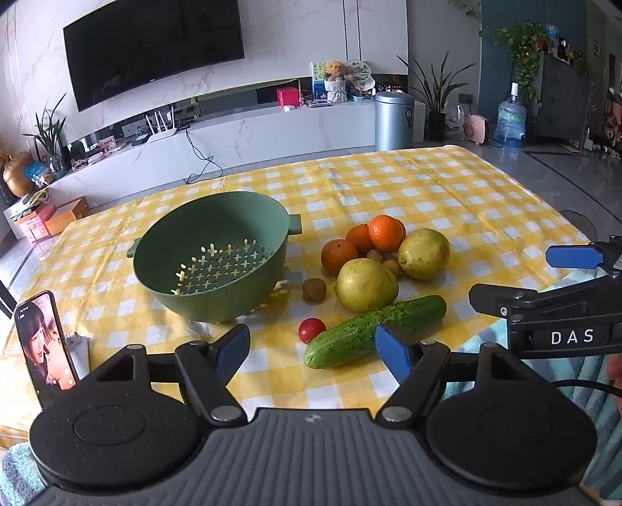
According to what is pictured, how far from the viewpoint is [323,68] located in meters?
1.657

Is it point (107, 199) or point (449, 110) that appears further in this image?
point (449, 110)

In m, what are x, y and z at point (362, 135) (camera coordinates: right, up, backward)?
(0.336, 0.831, -1.801)

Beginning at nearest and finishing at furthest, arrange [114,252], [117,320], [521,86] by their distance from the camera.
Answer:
[117,320] < [114,252] < [521,86]

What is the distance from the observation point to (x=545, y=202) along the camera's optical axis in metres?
0.485

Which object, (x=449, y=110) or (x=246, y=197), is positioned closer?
(x=246, y=197)

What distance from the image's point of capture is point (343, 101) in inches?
68.74

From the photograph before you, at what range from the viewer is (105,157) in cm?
150.4

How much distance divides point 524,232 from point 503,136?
229.4 centimetres

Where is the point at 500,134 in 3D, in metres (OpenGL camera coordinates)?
(1.664, 1.112, -1.994)

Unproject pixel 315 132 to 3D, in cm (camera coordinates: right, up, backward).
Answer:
(2.3, 81.3, -173.7)

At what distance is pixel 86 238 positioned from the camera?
51.3 cm

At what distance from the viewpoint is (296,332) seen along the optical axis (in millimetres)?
309

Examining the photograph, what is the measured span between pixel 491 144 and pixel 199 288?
249.5 cm

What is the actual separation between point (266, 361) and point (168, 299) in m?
0.117

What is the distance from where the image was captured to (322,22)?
1458mm

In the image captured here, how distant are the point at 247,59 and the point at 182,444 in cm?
204.3

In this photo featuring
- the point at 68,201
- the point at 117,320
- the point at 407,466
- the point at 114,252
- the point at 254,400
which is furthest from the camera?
the point at 68,201

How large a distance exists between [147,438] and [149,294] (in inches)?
14.78

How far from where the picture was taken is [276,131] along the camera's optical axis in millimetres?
1674

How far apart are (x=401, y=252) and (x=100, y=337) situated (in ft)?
1.360

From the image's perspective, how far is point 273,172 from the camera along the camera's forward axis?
2.091 feet
